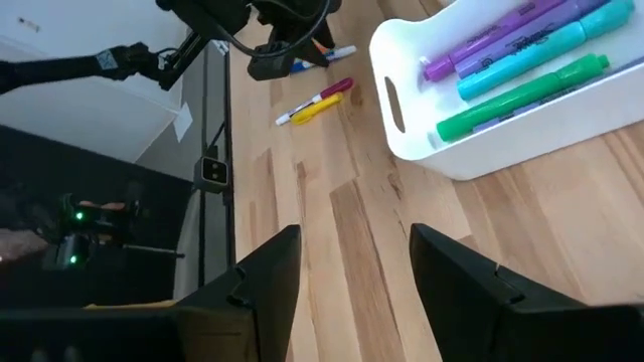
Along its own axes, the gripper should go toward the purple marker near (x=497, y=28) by 13.2 centimetres to the right and 8.0 centimetres up.
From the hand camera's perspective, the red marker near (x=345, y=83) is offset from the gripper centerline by 2.6 centimetres up.
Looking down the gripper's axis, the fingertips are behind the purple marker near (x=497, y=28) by 20.6 centimetres.
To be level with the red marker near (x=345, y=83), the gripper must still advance 31.9 centimetres.
